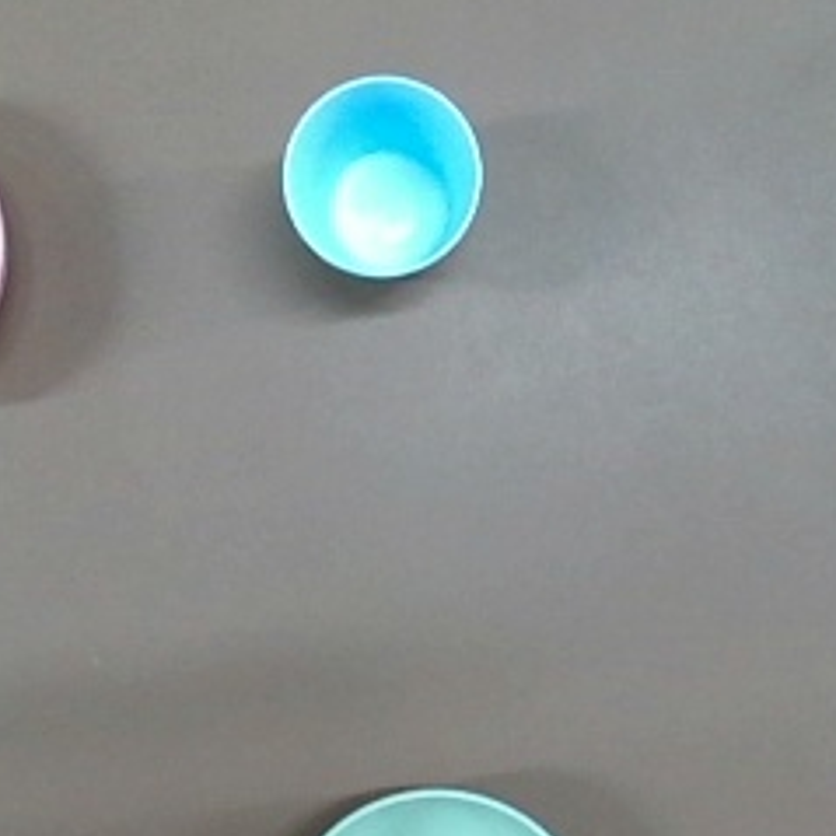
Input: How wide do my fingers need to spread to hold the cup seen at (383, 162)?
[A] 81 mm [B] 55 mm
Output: A
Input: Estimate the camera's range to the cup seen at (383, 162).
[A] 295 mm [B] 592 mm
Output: B
